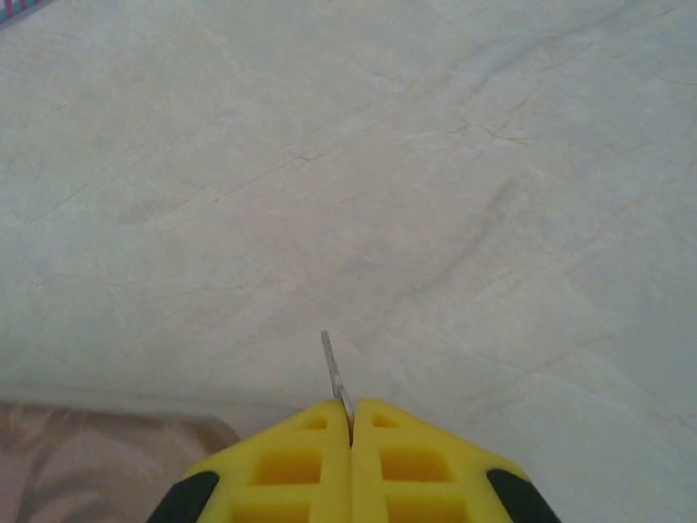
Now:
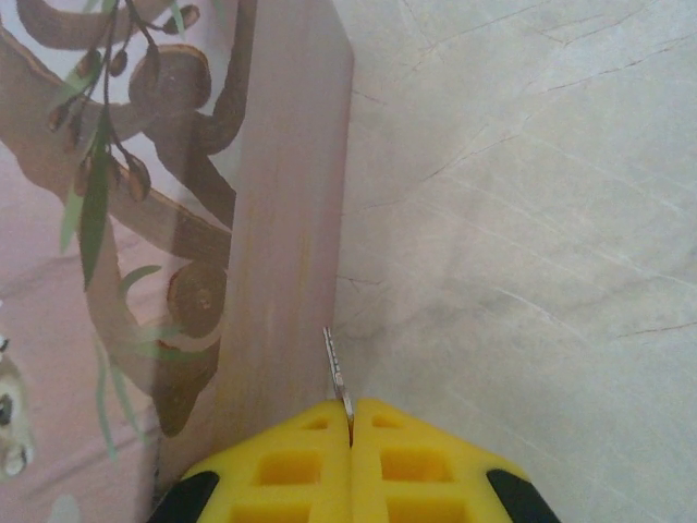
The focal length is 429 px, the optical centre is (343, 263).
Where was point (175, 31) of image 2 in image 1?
out of view
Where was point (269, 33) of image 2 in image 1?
out of view
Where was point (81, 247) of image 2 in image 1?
out of view
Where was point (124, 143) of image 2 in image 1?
out of view
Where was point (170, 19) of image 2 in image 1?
out of view
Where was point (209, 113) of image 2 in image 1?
out of view
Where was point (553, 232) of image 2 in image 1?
hidden
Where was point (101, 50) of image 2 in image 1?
out of view
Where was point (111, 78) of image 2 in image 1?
out of view
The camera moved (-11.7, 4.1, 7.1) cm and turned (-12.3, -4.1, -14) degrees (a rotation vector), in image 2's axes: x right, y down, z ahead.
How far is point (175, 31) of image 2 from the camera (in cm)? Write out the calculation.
Match in image 1: out of view, so can't triangulate
Depth by eye ≈ 6.8 cm
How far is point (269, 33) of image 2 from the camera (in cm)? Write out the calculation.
Match in image 1: out of view, so can't triangulate
Depth by eye ≈ 8.9 cm
